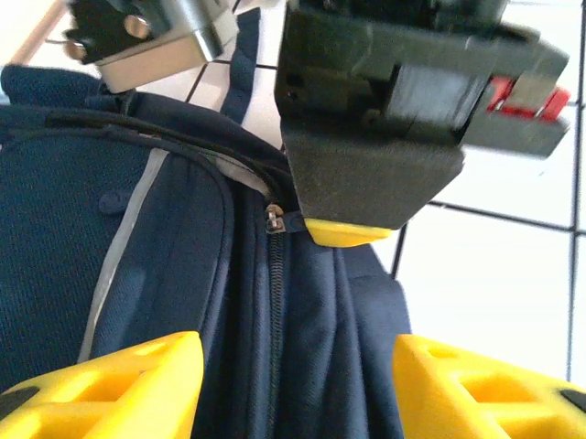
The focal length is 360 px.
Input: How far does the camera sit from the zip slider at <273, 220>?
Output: I'd say 6.5 inches.
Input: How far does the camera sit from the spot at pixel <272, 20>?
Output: I'd say 13.4 inches.
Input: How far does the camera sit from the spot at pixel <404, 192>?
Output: I'd say 4.7 inches.
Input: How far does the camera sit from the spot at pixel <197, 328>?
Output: I'd say 5.6 inches.
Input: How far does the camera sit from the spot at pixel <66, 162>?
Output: I'd say 7.8 inches.
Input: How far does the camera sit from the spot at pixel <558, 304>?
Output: I'd say 8.2 inches.
